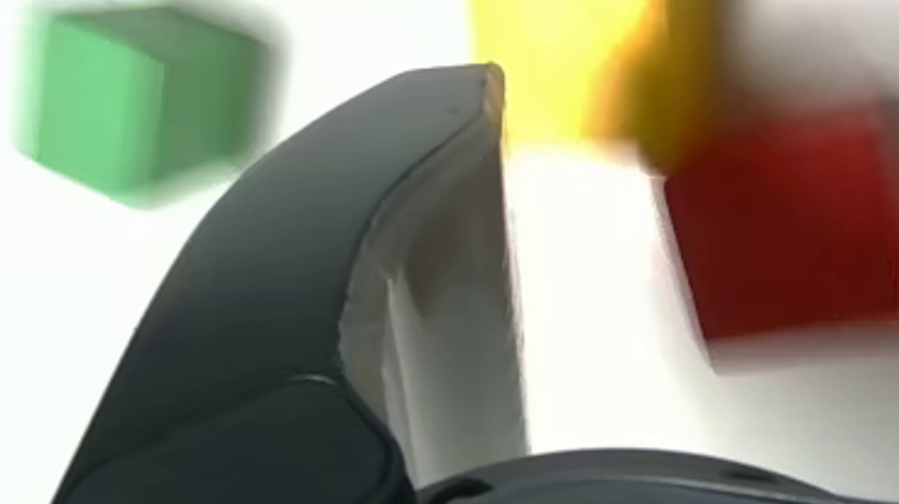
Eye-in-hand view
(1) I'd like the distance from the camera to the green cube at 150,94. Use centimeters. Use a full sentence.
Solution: Seen from the camera, the green cube at 150,94 lies at a depth of 22.7 centimeters.
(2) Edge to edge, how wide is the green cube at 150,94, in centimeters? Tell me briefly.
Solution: The width of the green cube at 150,94 is 5.8 centimeters.
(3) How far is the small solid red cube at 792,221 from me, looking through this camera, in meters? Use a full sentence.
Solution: The camera sees the small solid red cube at 792,221 at a depth of 0.177 meters.
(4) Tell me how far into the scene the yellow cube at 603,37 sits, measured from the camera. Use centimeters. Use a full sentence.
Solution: The camera is separated from the yellow cube at 603,37 by 17.9 centimeters.
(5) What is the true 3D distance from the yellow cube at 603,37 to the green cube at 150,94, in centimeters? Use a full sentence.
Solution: The 3D distance between the yellow cube at 603,37 and the green cube at 150,94 comes to 11.3 centimeters.
